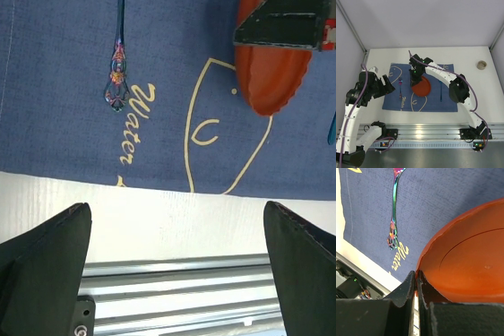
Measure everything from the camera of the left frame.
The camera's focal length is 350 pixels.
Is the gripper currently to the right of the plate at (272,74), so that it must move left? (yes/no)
no
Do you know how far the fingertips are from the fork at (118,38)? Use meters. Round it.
Distance is 0.24 m.
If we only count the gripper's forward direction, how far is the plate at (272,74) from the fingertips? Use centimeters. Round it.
Looks like 23 cm.
